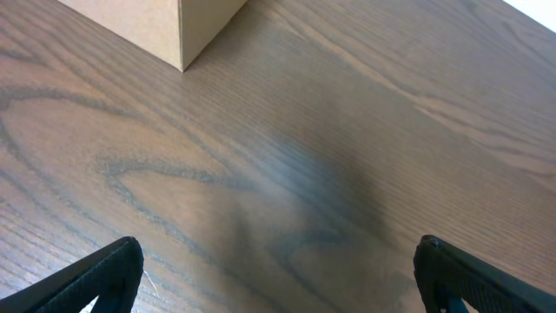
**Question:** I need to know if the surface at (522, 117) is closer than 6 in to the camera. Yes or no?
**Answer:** no

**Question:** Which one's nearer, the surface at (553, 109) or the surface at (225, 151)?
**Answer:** surface at (225, 151)

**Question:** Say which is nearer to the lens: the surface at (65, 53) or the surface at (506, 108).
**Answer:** surface at (65, 53)

